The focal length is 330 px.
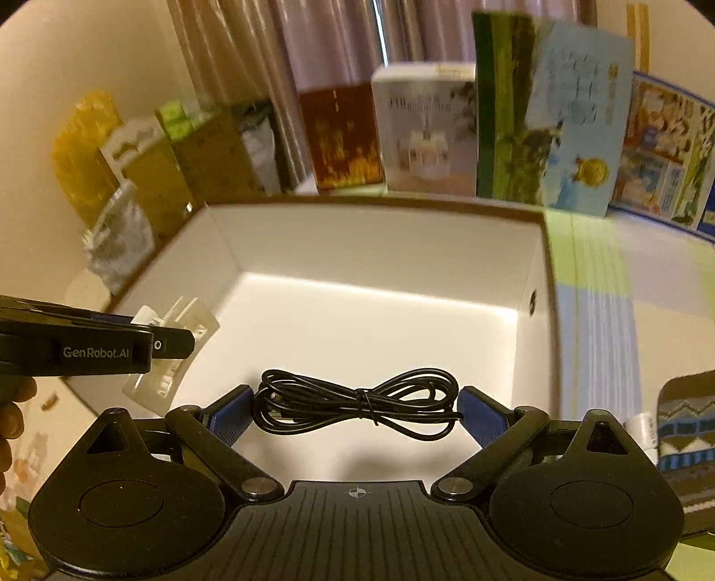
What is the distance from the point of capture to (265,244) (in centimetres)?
35.4

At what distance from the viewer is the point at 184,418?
8.0cm

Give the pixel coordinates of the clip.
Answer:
(197,321)

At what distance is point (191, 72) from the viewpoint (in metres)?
1.230

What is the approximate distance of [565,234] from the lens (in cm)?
37.0

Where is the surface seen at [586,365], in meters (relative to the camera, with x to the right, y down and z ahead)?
(0.211, 0.054, 0.253)

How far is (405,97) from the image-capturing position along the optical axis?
0.360 meters

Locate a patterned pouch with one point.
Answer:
[688, 429]

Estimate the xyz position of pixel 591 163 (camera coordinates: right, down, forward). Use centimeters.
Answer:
(30.6, -18.9, 32.9)

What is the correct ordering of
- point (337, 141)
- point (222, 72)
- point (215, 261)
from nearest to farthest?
point (215, 261) → point (337, 141) → point (222, 72)

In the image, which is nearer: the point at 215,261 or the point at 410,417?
the point at 410,417

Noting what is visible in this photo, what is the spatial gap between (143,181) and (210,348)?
857 millimetres

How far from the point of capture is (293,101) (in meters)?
1.255

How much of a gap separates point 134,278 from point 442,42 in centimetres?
125.7

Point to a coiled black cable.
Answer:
(358, 400)

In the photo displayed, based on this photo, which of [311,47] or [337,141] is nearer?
[337,141]

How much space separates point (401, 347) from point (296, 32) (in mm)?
1399

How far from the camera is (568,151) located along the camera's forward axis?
1.091 feet

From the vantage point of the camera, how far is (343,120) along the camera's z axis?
1.380 feet

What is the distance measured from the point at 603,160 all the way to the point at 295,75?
131.6 cm
